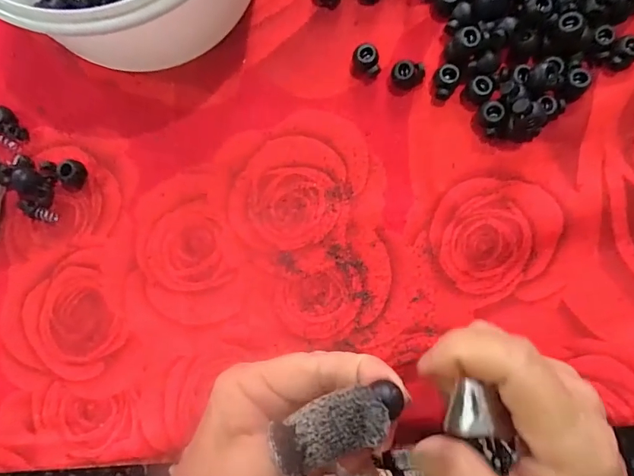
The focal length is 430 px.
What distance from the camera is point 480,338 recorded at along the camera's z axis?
16.6cm

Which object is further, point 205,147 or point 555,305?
point 205,147

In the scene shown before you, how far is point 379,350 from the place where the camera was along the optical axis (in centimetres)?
24.7

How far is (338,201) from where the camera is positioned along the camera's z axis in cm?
25.7

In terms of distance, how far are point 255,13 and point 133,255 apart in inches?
6.58

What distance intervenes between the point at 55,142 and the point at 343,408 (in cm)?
23.6

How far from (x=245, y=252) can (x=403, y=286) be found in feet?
0.313

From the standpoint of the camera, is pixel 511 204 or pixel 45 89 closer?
pixel 511 204

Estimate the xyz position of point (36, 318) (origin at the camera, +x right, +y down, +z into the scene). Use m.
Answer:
(-0.168, 0.048, 0.255)

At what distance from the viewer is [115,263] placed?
0.848ft

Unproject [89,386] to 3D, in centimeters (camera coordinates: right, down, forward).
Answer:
(-13.5, 8.8, 25.3)

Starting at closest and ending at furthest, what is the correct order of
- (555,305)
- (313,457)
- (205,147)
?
(313,457) → (555,305) → (205,147)

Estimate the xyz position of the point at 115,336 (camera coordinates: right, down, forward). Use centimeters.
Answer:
(-11.9, 5.8, 25.3)

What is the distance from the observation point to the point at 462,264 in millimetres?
242

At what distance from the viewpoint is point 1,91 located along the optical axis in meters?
0.266

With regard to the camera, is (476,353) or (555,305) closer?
(476,353)

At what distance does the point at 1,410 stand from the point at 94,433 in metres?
0.059

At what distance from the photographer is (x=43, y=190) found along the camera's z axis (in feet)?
0.856

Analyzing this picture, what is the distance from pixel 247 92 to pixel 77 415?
8.65 inches

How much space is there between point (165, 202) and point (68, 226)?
6.2cm

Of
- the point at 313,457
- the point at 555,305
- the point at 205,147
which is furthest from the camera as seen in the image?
the point at 205,147

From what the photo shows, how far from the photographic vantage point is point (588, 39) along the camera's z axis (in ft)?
0.792

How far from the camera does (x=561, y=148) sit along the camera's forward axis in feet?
0.815
